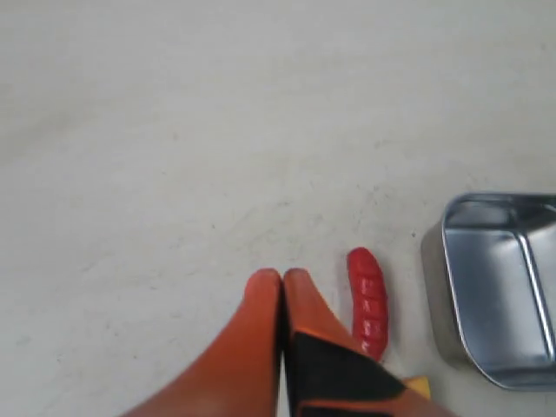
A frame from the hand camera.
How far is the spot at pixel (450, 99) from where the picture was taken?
469 mm

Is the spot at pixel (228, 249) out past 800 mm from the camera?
no

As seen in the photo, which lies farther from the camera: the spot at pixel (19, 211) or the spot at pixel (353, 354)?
the spot at pixel (19, 211)

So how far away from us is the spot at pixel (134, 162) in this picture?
378 mm

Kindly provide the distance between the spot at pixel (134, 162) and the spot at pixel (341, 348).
335 mm

